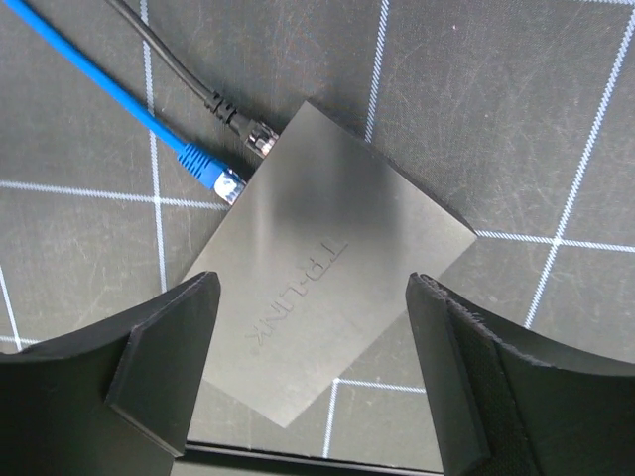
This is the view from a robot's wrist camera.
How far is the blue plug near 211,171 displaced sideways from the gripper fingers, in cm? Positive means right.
-4.8
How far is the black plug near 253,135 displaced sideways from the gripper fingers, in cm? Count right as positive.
-2.7
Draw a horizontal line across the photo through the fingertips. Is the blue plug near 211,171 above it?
Yes.
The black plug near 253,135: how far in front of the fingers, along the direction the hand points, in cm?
6.7
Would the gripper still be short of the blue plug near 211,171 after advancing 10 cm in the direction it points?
No.
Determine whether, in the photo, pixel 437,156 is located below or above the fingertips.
Above.
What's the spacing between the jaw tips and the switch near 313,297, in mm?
47
